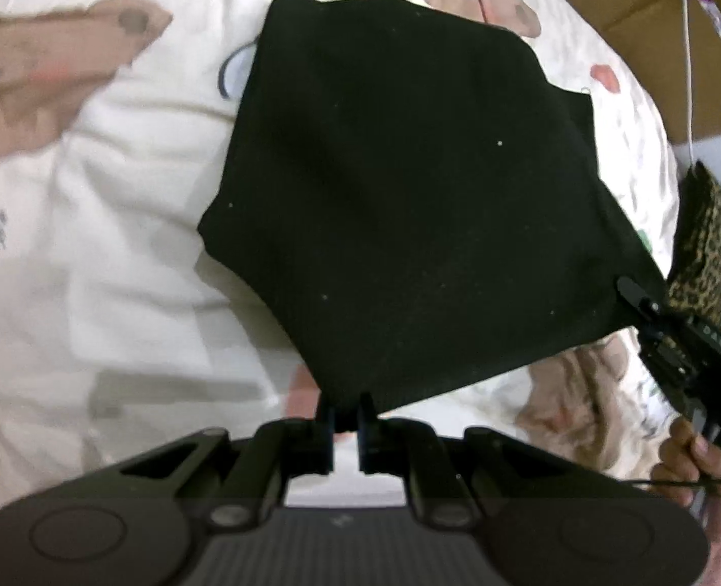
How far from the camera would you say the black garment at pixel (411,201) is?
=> 0.193m
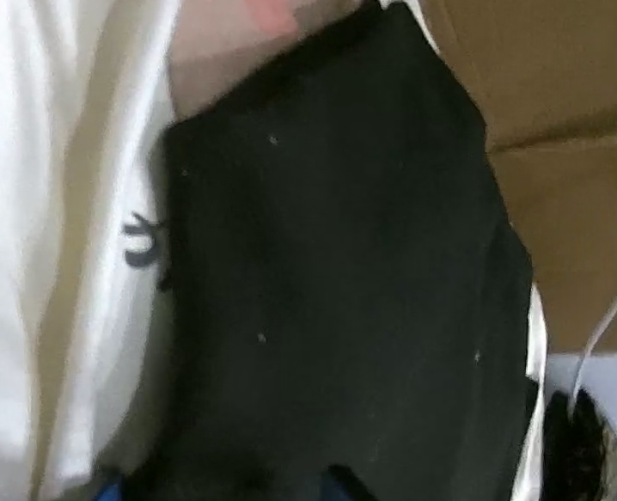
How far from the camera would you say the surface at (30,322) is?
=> 0.119m
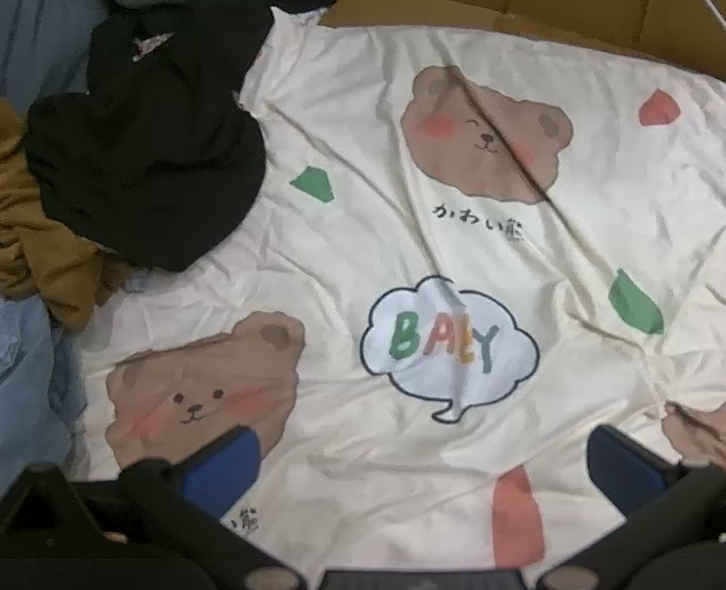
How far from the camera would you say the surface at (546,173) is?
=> 0.508m
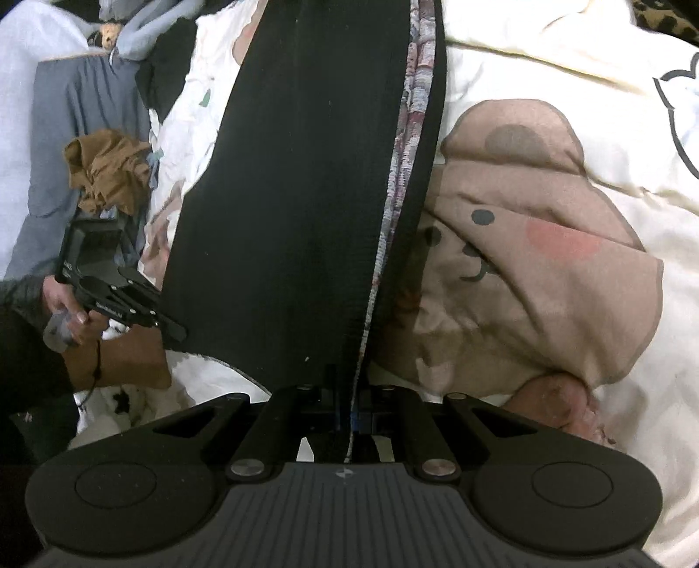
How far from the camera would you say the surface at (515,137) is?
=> 0.136m
